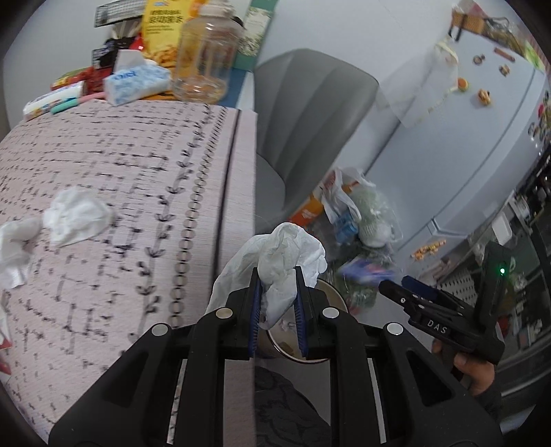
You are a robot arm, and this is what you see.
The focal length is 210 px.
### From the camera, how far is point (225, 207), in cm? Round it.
22 centimetres

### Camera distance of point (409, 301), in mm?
168 millimetres

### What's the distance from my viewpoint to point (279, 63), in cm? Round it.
61 centimetres

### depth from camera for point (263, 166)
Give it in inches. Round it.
30 inches

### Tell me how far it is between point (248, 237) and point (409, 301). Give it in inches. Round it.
7 inches

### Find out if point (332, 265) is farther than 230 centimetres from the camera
No

